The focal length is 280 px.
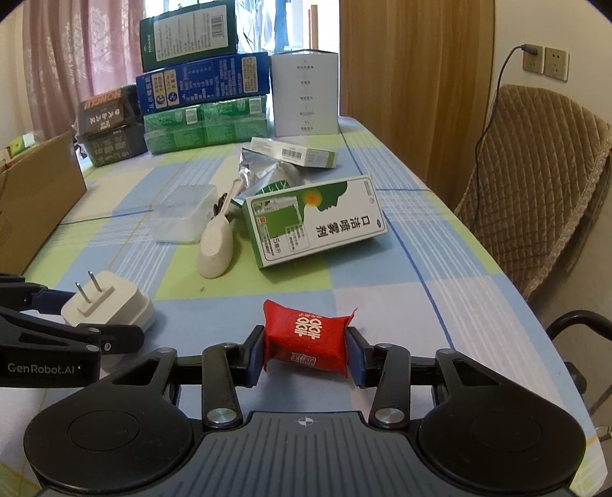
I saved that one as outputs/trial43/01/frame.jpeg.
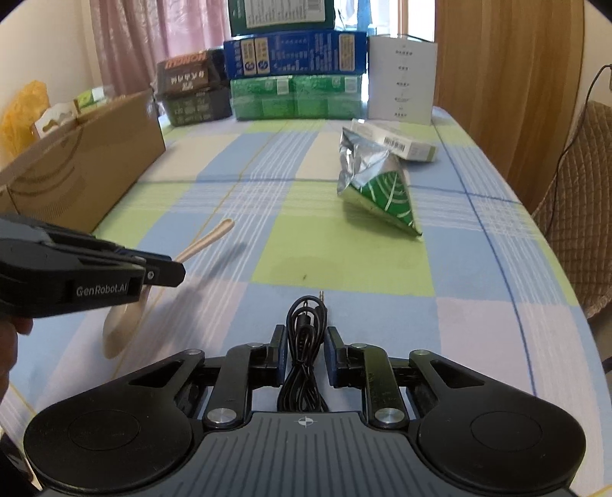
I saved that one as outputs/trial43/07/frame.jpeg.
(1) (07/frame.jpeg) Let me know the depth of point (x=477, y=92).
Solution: approximately 539 millimeters
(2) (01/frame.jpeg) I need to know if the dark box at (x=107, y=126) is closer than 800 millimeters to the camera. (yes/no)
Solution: yes
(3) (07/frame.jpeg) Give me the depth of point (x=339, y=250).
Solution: approximately 246 millimeters
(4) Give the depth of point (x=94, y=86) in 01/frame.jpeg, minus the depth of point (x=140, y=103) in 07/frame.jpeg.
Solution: 692 millimeters
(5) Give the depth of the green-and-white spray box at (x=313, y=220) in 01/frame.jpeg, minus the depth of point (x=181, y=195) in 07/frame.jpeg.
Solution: -112 millimeters
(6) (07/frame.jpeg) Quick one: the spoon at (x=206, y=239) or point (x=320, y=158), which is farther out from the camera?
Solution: point (x=320, y=158)
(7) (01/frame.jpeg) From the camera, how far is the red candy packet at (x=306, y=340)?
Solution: approximately 127 millimeters
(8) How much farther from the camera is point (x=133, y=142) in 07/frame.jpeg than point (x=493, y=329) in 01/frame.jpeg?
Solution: 183 millimeters
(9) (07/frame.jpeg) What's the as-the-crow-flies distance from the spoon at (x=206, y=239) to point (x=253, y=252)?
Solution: approximately 43 millimeters
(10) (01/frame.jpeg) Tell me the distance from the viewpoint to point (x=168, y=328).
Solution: approximately 189 millimeters
